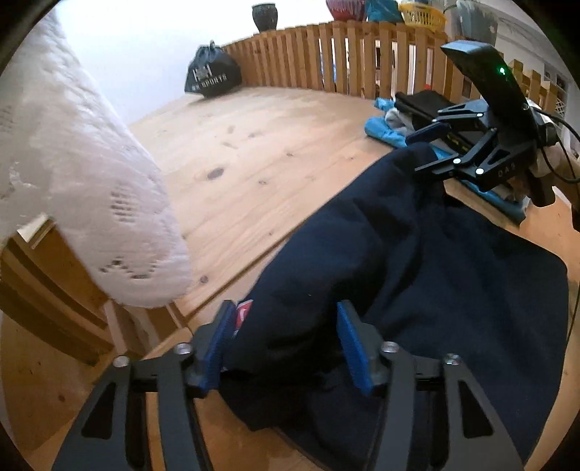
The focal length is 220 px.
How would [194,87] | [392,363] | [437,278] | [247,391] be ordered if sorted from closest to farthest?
1. [392,363]
2. [247,391]
3. [437,278]
4. [194,87]

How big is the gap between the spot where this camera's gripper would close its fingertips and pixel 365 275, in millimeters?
51

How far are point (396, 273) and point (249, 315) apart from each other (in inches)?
4.30

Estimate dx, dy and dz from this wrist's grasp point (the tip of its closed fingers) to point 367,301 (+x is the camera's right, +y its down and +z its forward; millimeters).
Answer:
(54, 3, 6)

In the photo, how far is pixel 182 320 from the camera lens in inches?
6.59

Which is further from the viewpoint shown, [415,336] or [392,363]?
[415,336]

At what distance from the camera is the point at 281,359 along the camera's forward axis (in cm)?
9.7

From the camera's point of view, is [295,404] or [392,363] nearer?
[392,363]

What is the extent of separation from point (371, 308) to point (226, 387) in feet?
0.342

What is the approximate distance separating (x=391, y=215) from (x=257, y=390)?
150 millimetres

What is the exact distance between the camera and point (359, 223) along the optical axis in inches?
5.51

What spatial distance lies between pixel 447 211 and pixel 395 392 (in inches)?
8.02

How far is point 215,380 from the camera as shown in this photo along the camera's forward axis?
71mm

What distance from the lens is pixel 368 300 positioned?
5.40 inches

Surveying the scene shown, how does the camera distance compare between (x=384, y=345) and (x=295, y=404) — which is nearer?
(x=384, y=345)

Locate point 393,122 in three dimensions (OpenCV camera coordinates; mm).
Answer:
(189, -212, 319)

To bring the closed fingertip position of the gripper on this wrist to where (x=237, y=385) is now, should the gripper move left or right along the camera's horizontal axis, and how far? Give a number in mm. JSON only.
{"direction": "left", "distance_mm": 25}

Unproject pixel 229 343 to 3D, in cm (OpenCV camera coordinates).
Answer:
(-2.6, 4.6, 9.4)

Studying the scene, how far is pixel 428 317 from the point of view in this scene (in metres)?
0.130

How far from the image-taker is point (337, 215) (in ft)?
0.473

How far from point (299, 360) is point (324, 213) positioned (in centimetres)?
9.3

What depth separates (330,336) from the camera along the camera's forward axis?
0.116m

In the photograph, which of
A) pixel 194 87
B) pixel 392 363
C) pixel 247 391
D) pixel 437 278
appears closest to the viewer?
pixel 392 363

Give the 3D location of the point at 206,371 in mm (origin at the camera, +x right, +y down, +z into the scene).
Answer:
(-27, 44, 65)

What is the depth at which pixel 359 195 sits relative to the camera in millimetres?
153

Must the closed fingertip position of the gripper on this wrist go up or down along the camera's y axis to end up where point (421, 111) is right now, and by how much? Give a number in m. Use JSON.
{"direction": "up", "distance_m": 0.250}

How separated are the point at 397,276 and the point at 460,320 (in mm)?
65
